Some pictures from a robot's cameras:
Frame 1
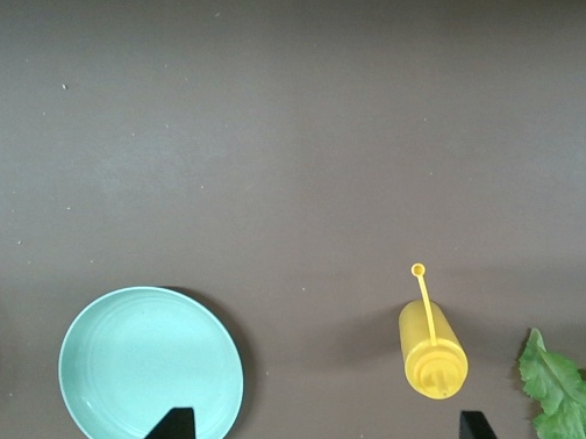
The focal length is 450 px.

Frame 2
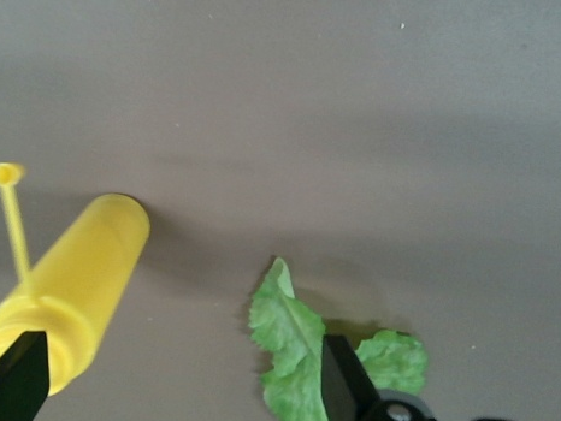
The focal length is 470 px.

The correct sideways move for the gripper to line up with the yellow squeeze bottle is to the left.
